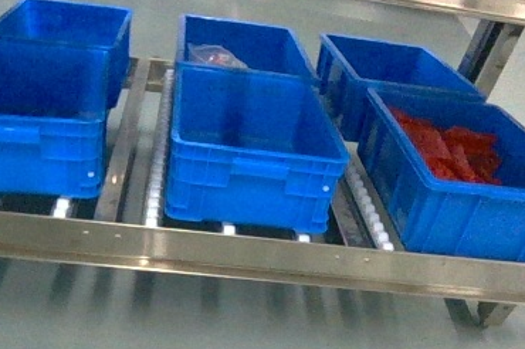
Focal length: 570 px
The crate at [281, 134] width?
0.322 metres
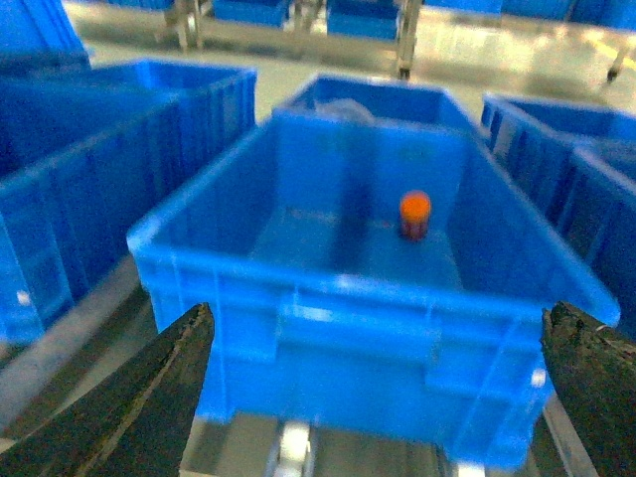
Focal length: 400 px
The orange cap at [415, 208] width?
0.046 metres
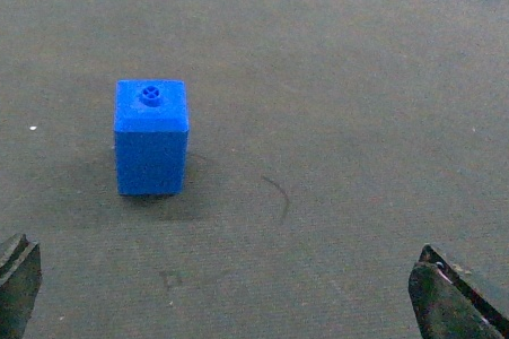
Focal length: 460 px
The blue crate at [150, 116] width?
0.043 metres
